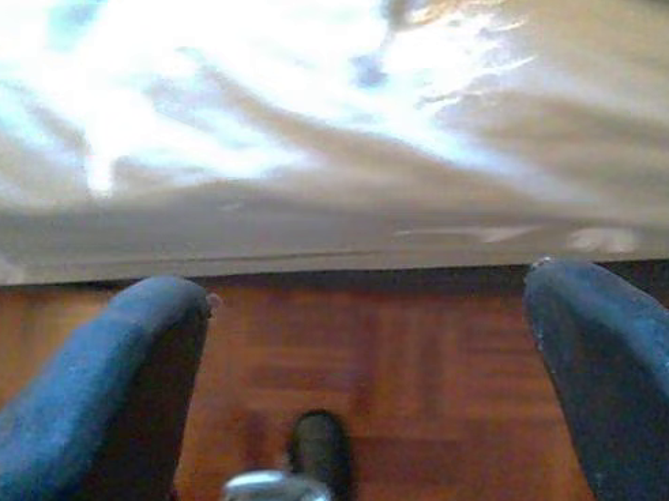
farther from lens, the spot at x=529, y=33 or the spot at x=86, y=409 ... The spot at x=529, y=33.
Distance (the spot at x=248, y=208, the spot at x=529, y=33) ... 6.3 inches.
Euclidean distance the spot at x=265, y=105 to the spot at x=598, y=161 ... 6.4 inches.
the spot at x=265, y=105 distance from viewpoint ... 10.1 inches.
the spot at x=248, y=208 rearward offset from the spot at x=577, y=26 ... 2.3 inches.
